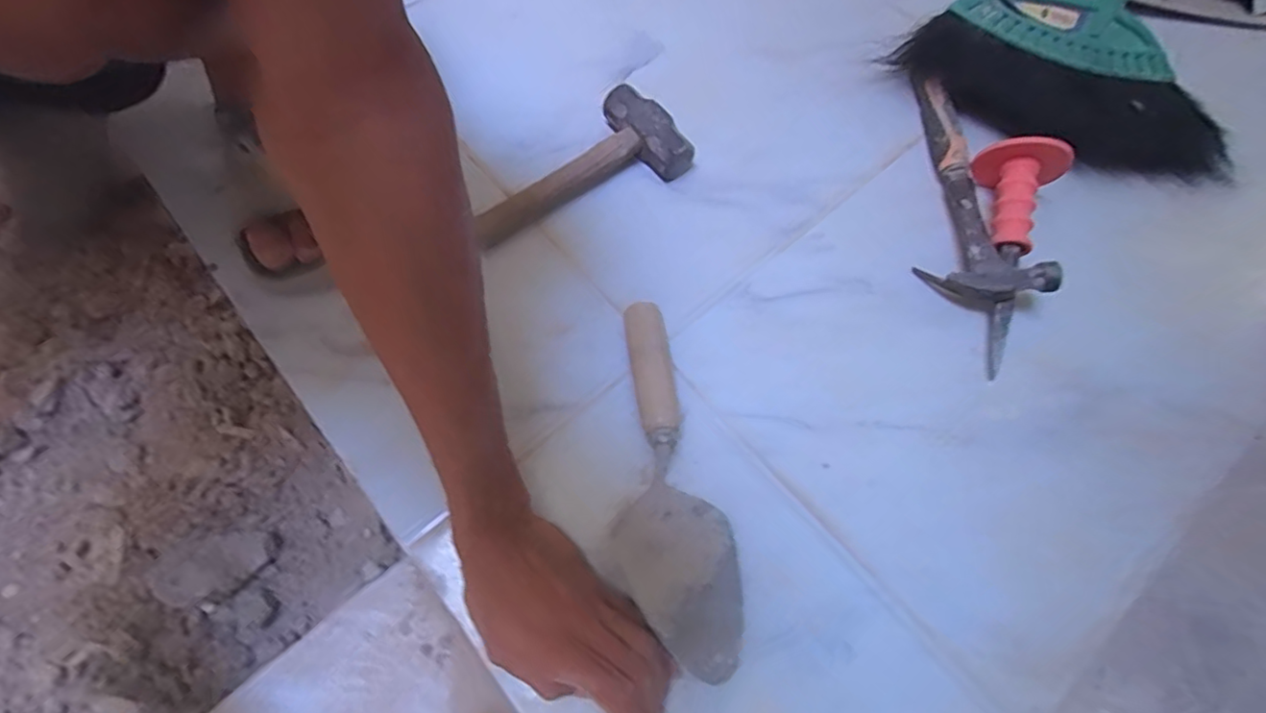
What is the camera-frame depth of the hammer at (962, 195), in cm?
55.2
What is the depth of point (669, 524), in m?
0.416
